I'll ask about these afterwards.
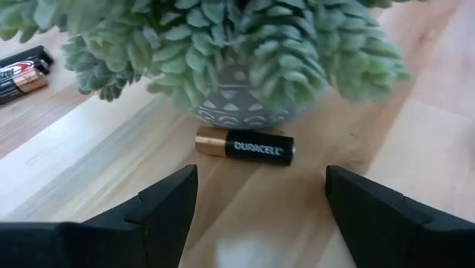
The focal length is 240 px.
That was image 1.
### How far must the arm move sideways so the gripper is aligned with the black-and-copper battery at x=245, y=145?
8mm to the left.

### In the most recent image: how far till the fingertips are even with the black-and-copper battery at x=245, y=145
7mm in the pointing direction.

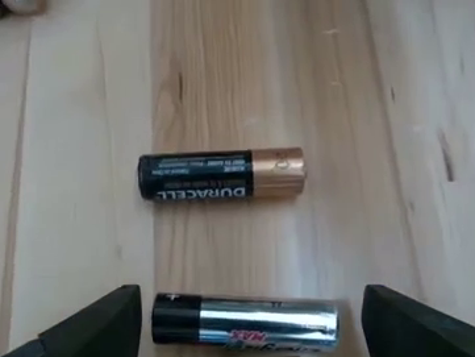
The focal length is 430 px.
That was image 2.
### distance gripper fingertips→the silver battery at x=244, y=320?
That's about 6mm.

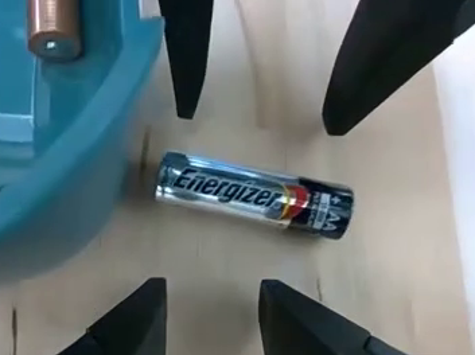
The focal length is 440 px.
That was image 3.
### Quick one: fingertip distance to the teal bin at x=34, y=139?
That's about 68mm.

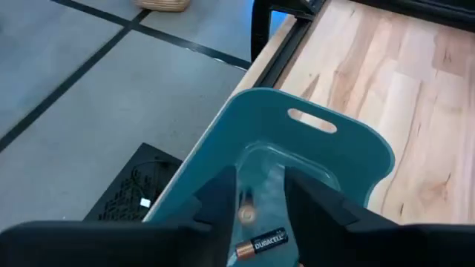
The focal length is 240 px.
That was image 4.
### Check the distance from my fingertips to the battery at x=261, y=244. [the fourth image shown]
roughly 141mm

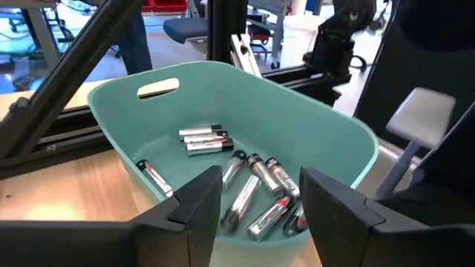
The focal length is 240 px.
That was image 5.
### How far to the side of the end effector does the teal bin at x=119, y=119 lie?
Probably 118mm to the left.

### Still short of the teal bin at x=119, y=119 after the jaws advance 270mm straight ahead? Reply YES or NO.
NO

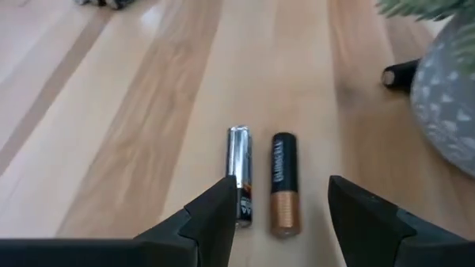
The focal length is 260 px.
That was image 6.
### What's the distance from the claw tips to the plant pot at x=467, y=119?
80mm away.

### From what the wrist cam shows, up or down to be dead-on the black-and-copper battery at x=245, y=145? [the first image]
Up, toward the black-and-copper battery at x=245, y=145.

